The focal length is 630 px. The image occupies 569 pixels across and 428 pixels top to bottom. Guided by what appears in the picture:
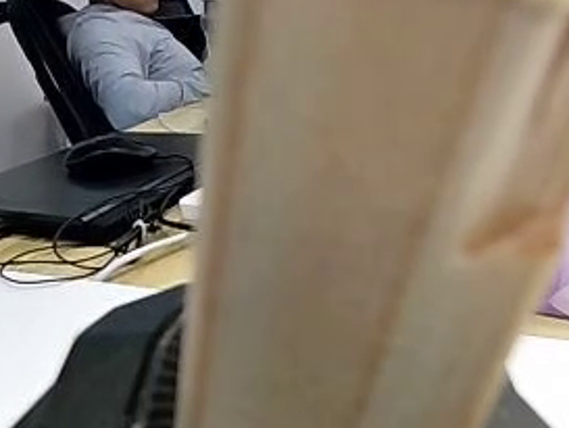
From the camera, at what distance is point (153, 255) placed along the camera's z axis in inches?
20.41

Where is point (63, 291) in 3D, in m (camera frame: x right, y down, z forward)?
(-0.156, 0.055, 0.444)

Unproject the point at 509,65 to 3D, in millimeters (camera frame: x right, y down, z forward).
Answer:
(15, -10, 44)

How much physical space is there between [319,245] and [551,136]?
1.9 cm

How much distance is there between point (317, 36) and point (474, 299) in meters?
0.024

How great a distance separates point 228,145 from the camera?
1.86 inches

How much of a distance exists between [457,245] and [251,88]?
0.065 feet

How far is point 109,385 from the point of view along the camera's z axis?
67mm

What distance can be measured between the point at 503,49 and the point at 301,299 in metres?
0.024

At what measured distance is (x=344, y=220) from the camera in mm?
48

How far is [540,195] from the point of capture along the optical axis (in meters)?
0.049

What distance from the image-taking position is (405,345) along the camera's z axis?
0.052 m

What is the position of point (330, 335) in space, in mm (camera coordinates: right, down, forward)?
(4, 10, 52)

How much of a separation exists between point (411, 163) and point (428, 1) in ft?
0.036

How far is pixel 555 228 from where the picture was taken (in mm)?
50

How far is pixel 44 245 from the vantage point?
562 millimetres

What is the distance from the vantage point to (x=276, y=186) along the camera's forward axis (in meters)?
0.048

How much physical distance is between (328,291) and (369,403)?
0.012m
